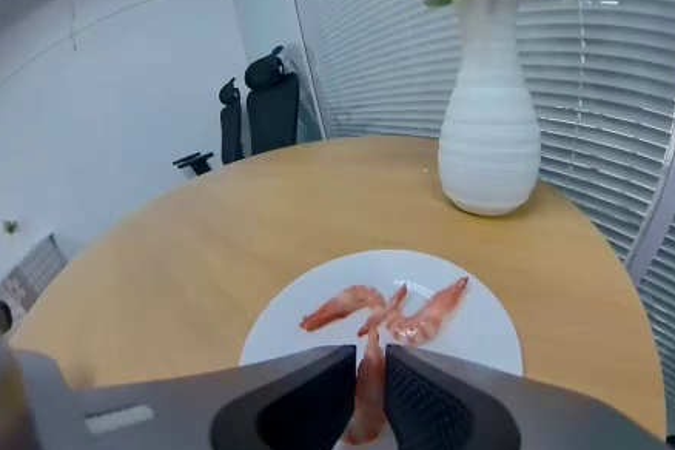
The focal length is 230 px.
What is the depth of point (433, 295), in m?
0.14
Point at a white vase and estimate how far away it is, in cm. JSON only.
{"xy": [489, 136], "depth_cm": 17.4}
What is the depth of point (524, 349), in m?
0.11
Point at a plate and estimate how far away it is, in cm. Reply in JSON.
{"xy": [489, 344], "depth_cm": 10.7}
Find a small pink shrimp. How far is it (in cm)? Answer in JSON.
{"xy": [356, 298], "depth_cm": 14.9}
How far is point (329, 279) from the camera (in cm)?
16.5
